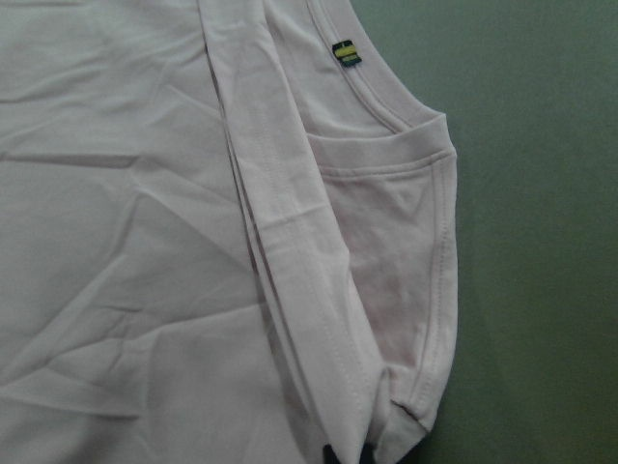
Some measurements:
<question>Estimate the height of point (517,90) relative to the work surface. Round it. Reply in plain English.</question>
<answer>It's 0 centimeters up.</answer>
